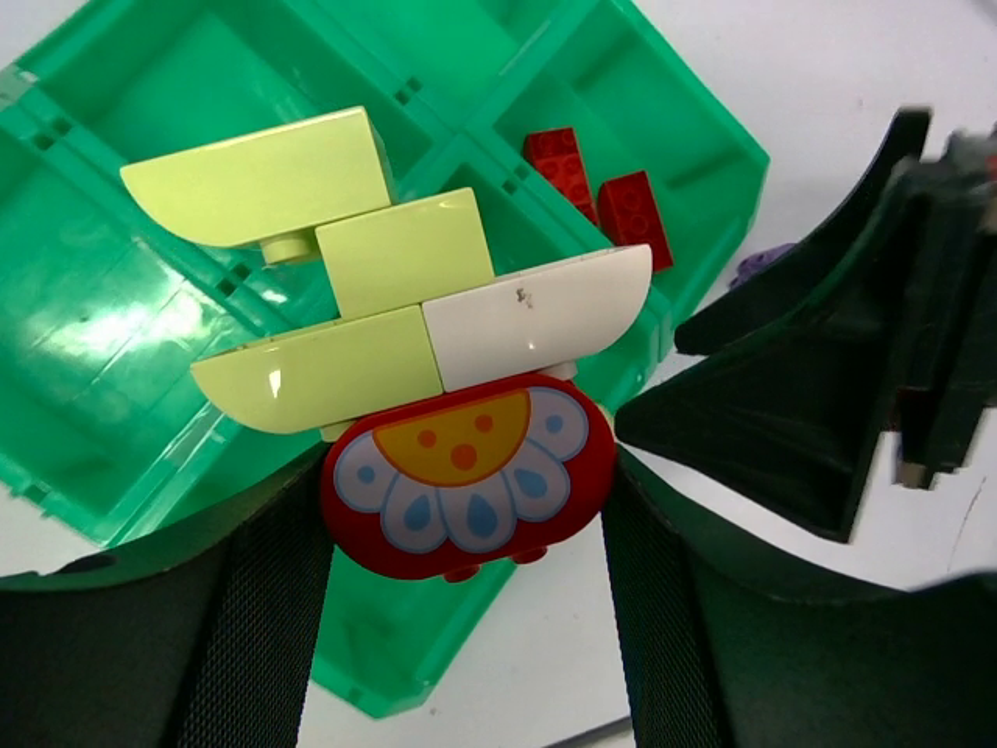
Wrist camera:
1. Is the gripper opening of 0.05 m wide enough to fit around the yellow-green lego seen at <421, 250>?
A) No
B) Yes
B
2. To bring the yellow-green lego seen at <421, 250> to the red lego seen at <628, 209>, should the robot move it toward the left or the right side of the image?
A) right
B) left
A
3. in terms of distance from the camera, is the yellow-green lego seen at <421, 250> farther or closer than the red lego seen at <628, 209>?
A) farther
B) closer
B
